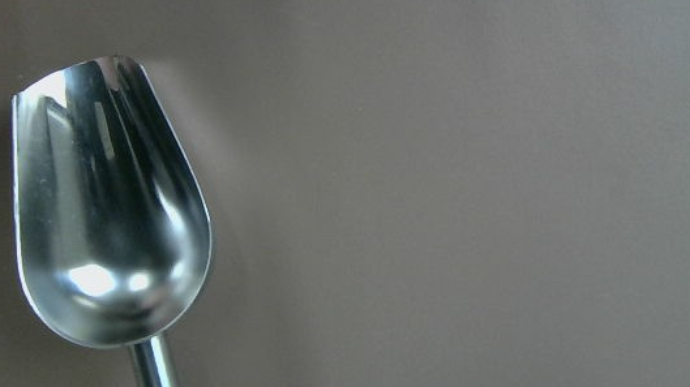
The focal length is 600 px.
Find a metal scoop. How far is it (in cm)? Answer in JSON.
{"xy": [111, 216], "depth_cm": 31.2}
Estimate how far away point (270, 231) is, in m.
0.341
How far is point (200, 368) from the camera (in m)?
0.347
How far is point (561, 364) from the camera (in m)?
0.356
